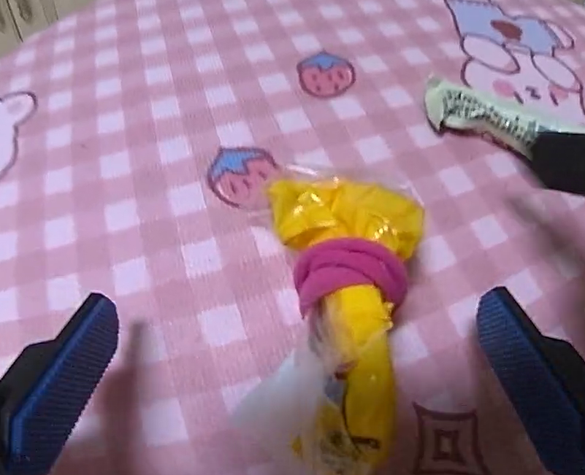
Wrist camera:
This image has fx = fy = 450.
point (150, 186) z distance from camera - 15.9 centimetres
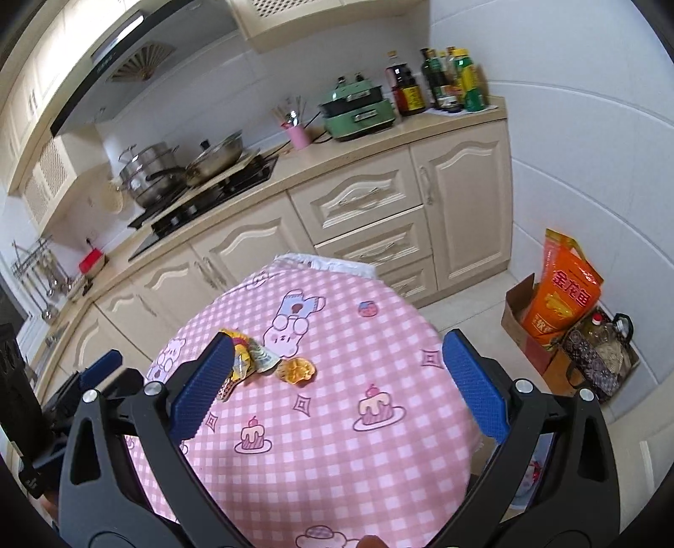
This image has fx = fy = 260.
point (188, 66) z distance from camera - 87.8 centimetres
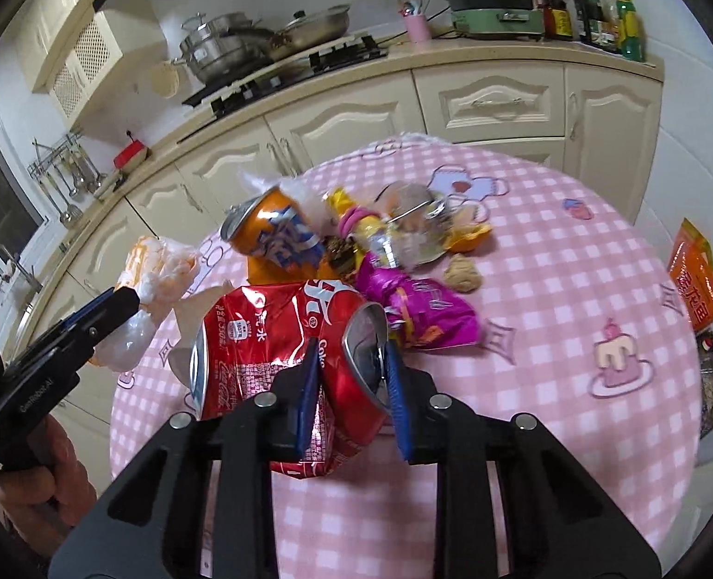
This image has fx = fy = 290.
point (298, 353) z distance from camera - 11.6 centimetres
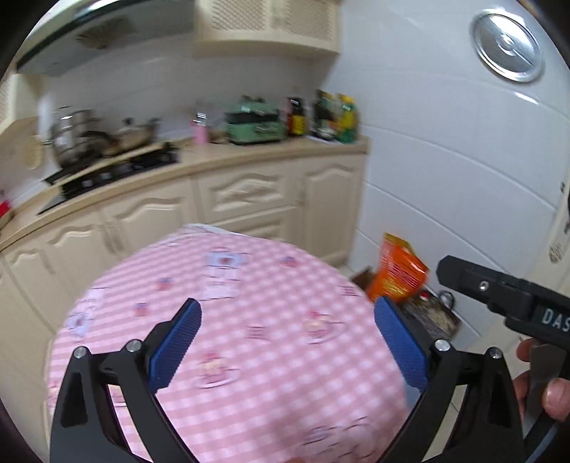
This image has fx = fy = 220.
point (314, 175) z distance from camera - 94.9 centimetres
